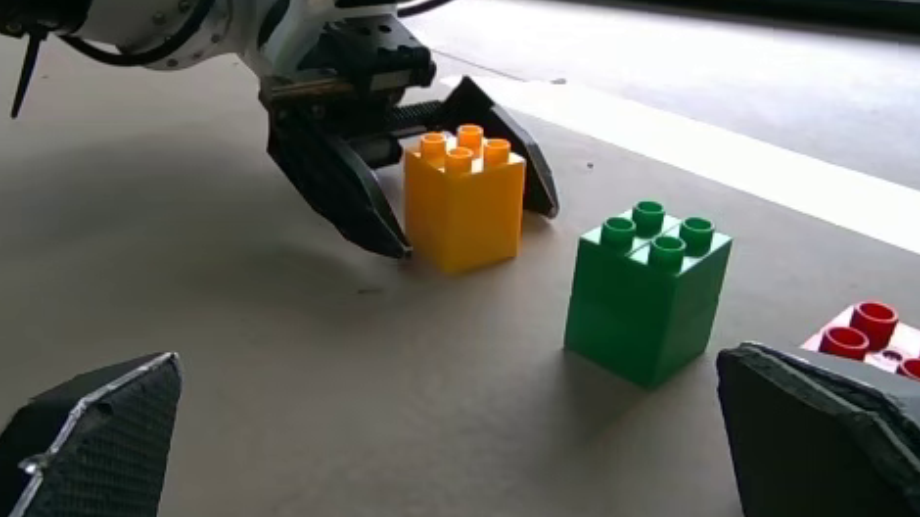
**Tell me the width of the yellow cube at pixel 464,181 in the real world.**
approximately 4.3 cm

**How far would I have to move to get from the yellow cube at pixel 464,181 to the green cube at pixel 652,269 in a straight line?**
approximately 7.8 cm

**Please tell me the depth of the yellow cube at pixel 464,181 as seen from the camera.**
approximately 26.5 cm

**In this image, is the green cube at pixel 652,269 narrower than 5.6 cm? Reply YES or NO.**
YES

